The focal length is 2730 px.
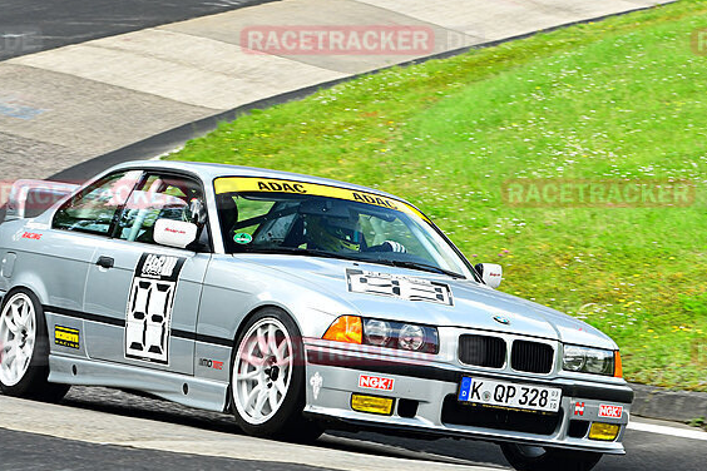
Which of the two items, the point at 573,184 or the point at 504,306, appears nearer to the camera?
the point at 504,306

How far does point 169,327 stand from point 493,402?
2190 mm

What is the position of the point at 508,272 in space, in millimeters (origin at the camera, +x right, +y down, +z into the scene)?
(1313, 314, 23152)

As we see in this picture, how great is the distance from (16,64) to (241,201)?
76.9ft

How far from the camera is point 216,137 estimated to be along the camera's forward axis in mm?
33315

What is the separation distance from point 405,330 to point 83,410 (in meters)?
3.04

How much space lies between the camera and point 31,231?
17.4 m

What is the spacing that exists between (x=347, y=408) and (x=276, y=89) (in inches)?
1002

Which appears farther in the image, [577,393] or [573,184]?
[573,184]

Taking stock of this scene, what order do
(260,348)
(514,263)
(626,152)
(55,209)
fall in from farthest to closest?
(626,152) > (514,263) > (55,209) > (260,348)

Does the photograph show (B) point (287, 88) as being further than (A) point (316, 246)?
Yes

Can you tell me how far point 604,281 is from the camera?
22.2 metres

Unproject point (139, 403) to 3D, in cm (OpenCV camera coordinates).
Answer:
(-136, 107, 1739)

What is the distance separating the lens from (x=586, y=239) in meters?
24.4

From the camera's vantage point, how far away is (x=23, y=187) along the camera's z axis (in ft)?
59.7

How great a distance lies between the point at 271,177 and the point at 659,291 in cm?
607

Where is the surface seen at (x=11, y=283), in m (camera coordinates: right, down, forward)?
(-2.17, 0.31, 17.34)

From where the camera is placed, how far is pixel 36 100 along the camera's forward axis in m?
36.2

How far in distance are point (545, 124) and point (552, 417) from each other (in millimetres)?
17181

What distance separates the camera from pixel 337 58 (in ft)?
138

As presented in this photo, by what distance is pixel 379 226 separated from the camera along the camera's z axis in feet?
52.3

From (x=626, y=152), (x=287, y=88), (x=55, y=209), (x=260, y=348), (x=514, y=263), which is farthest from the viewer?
(x=287, y=88)

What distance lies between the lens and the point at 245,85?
3850 centimetres
